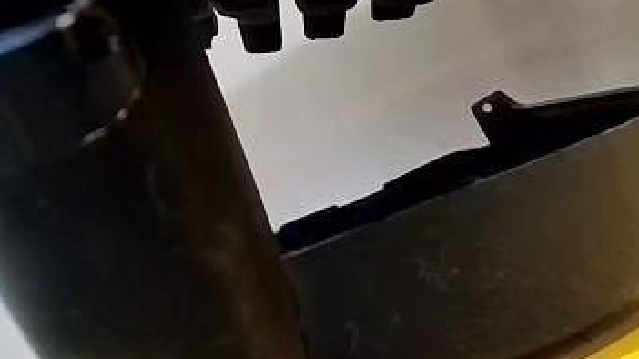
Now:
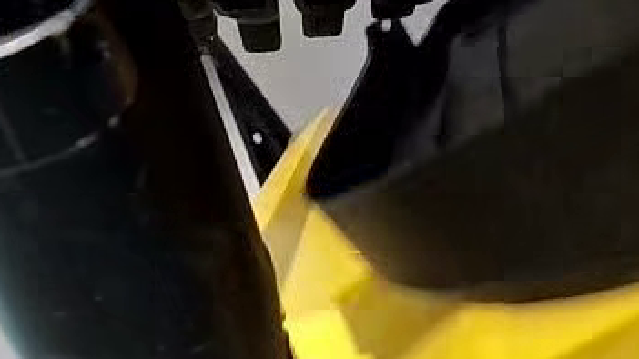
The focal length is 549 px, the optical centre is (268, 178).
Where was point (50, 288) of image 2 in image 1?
on the gripper
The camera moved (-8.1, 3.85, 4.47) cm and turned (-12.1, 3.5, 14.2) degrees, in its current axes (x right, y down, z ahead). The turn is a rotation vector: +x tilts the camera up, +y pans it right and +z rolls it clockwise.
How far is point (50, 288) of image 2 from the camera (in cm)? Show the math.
Same point in image 1: it moves with the camera, so can't triangulate
Estimated depth: about 5.7 cm
